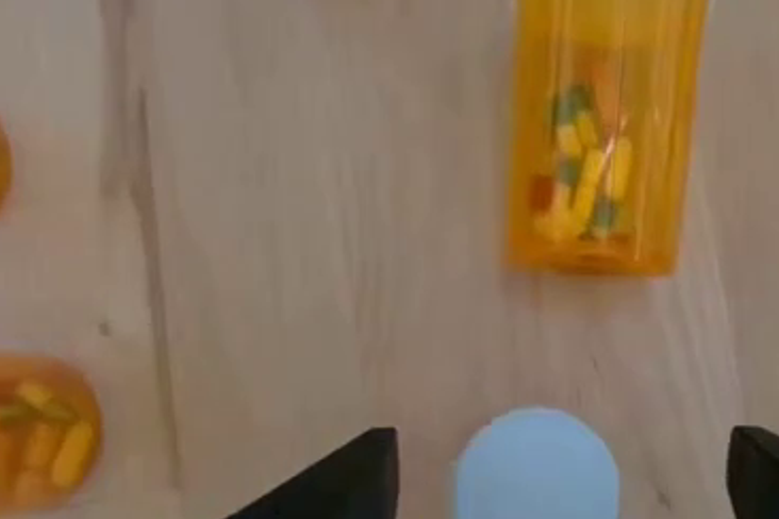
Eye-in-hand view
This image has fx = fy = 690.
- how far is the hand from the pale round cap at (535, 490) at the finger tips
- 0.7 cm
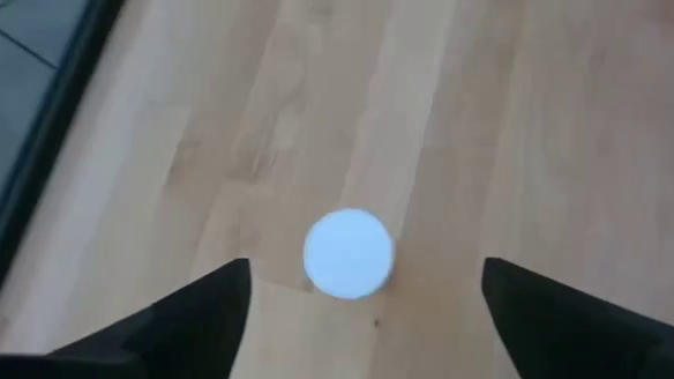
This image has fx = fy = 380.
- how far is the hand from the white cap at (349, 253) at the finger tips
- 7.2 cm
